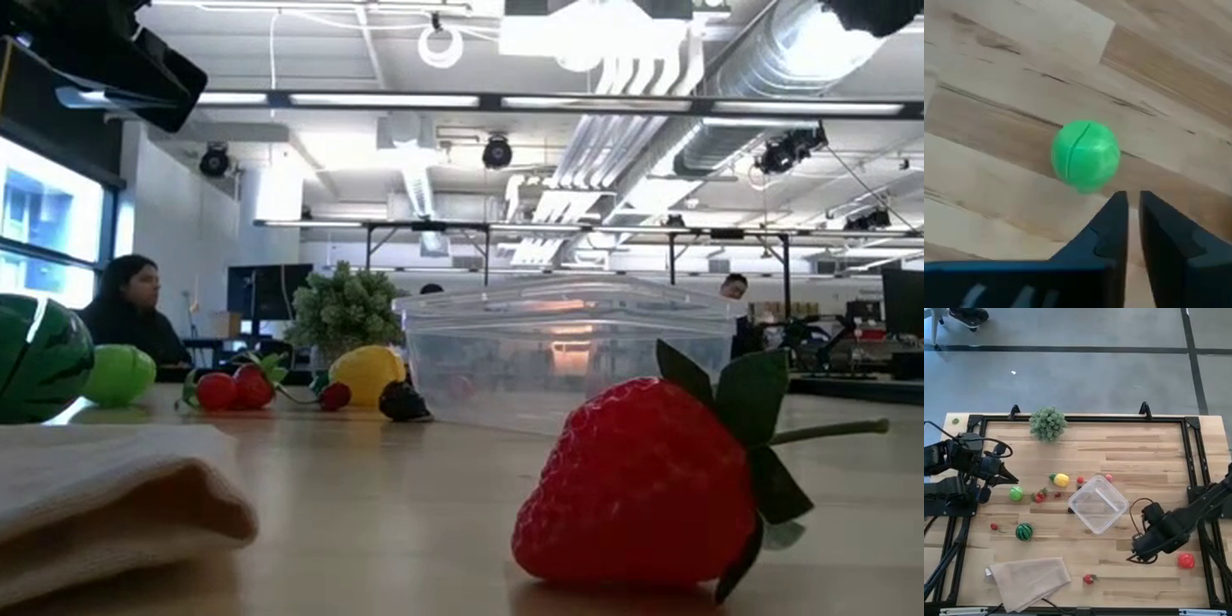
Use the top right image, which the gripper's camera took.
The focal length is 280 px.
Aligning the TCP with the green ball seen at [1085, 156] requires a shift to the left.
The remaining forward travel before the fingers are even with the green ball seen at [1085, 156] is 0.07 metres.
